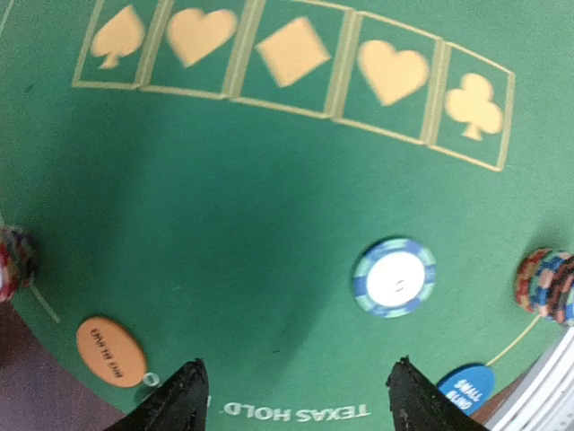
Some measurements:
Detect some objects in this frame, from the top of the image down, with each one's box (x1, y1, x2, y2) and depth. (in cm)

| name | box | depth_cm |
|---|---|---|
| blue white poker chip | [352, 239, 436, 318] | 13.6 |
| orange big blind button | [76, 317, 147, 388] | 14.3 |
| small white ring | [142, 372, 161, 387] | 15.1 |

